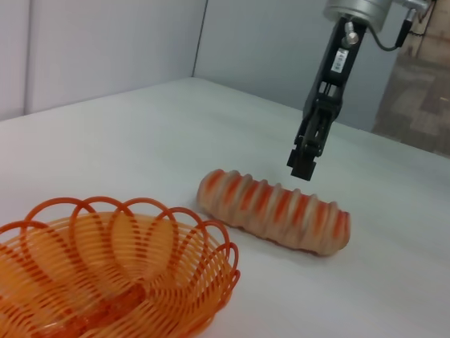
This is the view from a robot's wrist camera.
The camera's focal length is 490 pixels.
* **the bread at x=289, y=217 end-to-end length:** 13.9 cm.
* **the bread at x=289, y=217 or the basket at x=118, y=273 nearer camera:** The basket.
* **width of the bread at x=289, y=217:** 4.5 cm.
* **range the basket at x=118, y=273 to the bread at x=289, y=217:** 15.0 cm.
